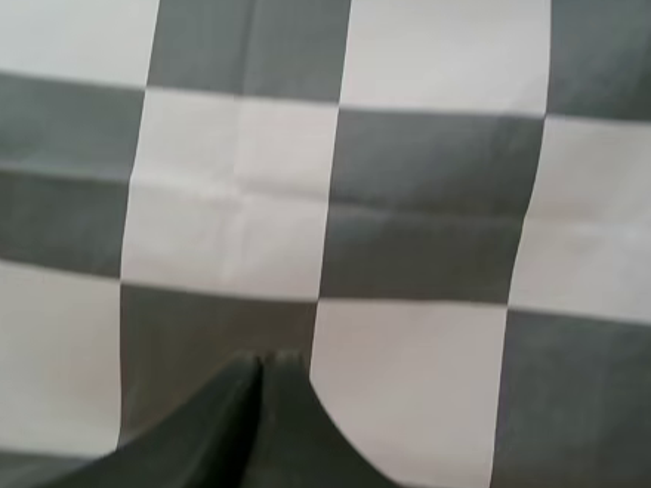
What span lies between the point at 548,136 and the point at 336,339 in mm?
232

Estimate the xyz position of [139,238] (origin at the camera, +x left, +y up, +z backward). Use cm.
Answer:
(14.5, 0.4, -44.9)

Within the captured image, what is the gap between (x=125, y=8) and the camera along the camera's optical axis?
18.04 inches

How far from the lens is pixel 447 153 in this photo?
1.444 feet

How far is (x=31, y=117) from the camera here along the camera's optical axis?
45.2cm

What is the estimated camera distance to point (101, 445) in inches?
18.99

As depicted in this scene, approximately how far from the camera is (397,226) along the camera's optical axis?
0.445 metres

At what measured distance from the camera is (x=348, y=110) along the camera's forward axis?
44.6 centimetres

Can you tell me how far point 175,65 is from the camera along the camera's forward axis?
45.6cm

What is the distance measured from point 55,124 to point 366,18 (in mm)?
262

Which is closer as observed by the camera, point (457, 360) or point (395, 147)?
point (395, 147)

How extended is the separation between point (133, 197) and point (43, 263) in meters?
0.093

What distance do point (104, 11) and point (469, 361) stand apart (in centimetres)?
41.3

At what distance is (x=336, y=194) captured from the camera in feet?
1.453

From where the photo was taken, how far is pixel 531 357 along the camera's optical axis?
1.536ft

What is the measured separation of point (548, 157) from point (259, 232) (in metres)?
0.233

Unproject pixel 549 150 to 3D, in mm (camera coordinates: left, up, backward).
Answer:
(-175, 74, -442)

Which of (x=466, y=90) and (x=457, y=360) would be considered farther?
(x=457, y=360)

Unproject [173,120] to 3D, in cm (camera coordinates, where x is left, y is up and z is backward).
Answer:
(12.0, 9.8, -45.3)

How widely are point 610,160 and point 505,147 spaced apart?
84 mm
